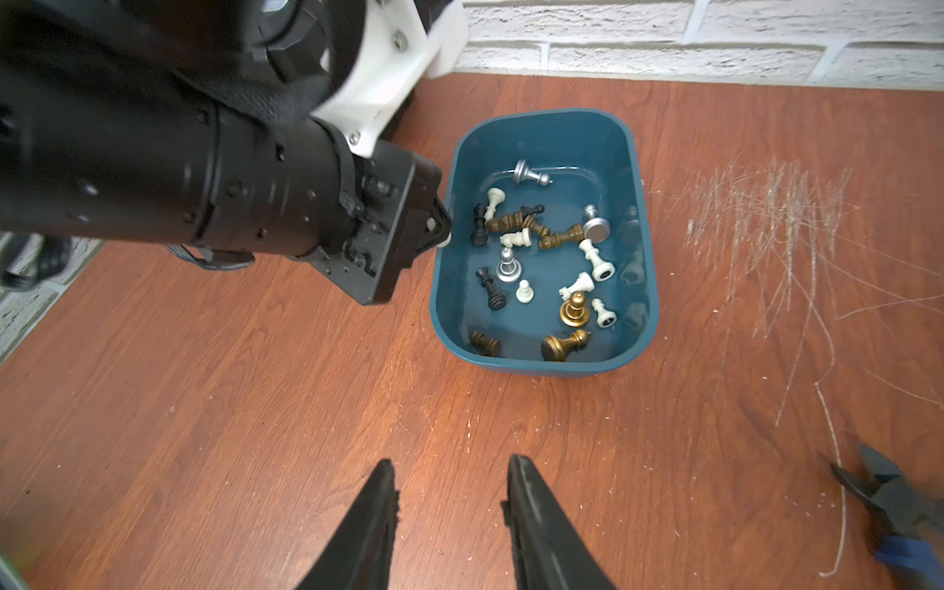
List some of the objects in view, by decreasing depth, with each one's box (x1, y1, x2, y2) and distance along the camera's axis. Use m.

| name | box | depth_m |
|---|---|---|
| silver chess piece | [513, 159, 552, 186] | 0.371 |
| blue plastic bin | [431, 109, 659, 376] | 0.361 |
| gold chess piece | [486, 210, 525, 233] | 0.345 |
| white chess piece | [500, 228, 532, 248] | 0.336 |
| gold chess piece | [539, 224, 586, 249] | 0.322 |
| black chess piece | [475, 267, 507, 311] | 0.315 |
| white chess piece | [578, 238, 615, 282] | 0.301 |
| white chess piece | [559, 272, 594, 301] | 0.300 |
| gold chess piece | [470, 331, 502, 357] | 0.296 |
| gold chess piece | [560, 292, 590, 328] | 0.290 |
| white chess piece | [591, 298, 617, 328] | 0.284 |
| gold chess piece | [541, 329, 590, 361] | 0.273 |

